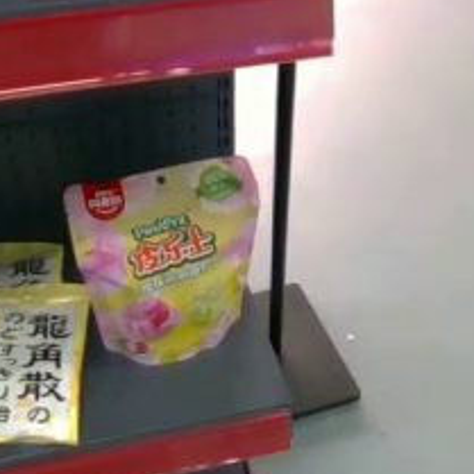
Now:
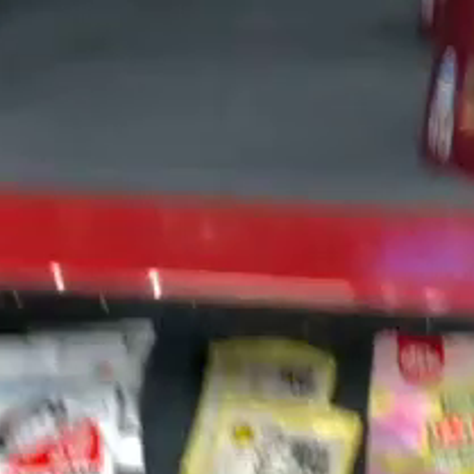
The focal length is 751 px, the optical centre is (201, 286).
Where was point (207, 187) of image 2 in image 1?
out of view
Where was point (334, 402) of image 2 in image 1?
[65, 278]
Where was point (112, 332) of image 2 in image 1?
out of view
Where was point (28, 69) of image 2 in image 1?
out of view
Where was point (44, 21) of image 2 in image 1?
out of view
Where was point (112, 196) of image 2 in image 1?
out of view
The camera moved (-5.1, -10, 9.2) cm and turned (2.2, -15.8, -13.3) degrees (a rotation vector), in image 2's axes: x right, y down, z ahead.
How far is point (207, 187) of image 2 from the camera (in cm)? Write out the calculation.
Match in image 1: out of view, so can't triangulate
Depth: about 32.6 cm
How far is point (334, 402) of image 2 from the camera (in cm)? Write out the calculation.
Match in image 1: (65, 278)
Lens distortion: small
Corrected for the turn = (65, 278) rotated by (-2.2, 15.8, 13.3) degrees = (274, 300)
Disparity in y = 300 - 402 = -102 px
Pixels from centre = 300 - 286 = 14 px
Depth = (focal length * move down - pixels from centre * move ahead) / disparity = (751 * (-10) - 14 * 9.2) / (-102) = (-7510 - 128.8) / (-102) = -7638.8 / (-102) = 74.9 cm
